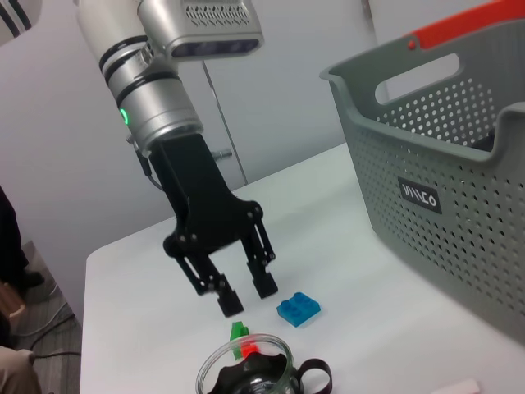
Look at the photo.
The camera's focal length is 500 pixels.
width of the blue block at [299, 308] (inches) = 1.3
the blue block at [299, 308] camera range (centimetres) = 49.7
